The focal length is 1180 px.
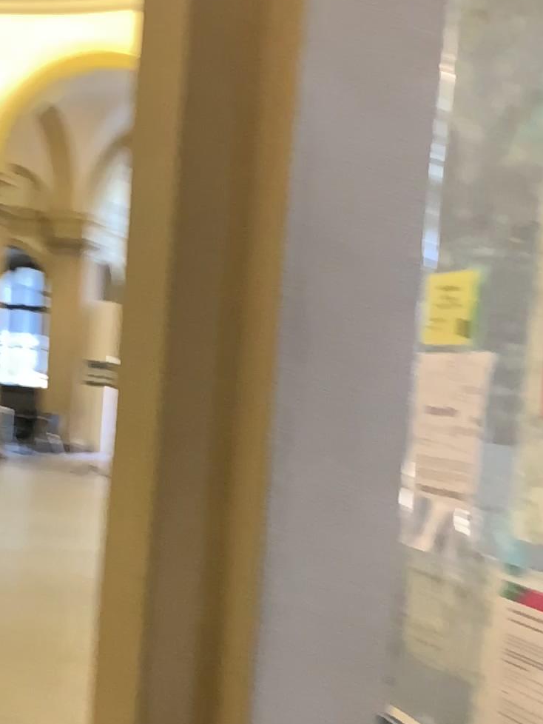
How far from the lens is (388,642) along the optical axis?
2430mm

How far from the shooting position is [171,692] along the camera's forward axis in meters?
2.51

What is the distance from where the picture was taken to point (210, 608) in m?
2.52

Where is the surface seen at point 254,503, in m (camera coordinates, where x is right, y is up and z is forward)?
(-0.03, -0.29, 2.41)

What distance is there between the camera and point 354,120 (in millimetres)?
2439

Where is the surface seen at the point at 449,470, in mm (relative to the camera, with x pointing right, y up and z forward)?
(261, -160, 1764)

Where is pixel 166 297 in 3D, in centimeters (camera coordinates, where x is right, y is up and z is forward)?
(-23, 14, 255)

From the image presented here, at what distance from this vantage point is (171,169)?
256 centimetres

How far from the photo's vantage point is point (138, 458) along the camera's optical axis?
2601mm

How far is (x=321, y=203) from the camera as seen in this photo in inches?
95.3

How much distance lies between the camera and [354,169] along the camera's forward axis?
2.44 metres

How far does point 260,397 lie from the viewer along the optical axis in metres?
2.44
